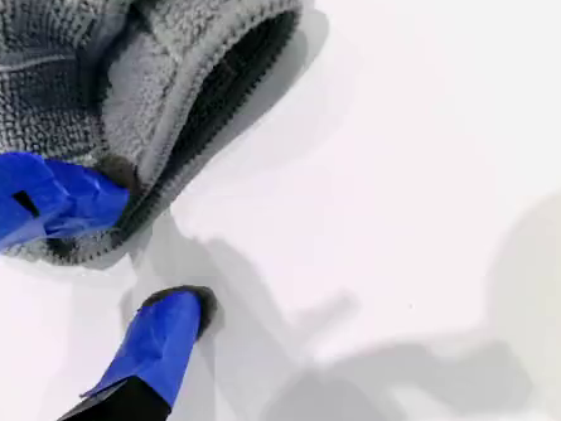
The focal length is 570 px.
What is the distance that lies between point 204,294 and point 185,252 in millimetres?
13

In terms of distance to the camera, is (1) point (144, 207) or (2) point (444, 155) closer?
(2) point (444, 155)

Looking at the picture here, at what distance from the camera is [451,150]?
12.1 cm

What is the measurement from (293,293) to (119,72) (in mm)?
69

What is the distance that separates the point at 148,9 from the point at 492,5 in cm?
6.9

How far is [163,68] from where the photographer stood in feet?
0.416

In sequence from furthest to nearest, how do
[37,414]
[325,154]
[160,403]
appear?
[37,414], [325,154], [160,403]

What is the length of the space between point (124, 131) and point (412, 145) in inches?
2.78

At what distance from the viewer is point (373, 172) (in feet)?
0.421

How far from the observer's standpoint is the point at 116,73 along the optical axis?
0.137 m

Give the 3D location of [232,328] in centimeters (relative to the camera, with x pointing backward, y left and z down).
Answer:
(-15.4, 1.3, 3.2)

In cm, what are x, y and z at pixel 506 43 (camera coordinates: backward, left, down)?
(-11.3, -4.2, -3.1)

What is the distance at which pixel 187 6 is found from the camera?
11.8 centimetres

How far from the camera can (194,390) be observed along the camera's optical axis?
0.164 m

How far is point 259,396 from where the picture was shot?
15.4 centimetres

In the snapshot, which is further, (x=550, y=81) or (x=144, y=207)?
(x=144, y=207)

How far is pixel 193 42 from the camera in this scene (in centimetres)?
11.9

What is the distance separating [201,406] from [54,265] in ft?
0.215

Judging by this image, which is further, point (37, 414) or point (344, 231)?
point (37, 414)

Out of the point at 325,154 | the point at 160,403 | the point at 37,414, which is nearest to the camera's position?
the point at 160,403

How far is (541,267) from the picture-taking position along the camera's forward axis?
11.8 centimetres

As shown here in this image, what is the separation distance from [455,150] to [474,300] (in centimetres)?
3.2

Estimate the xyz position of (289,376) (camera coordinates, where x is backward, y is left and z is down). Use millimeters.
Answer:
(-149, -2, 44)
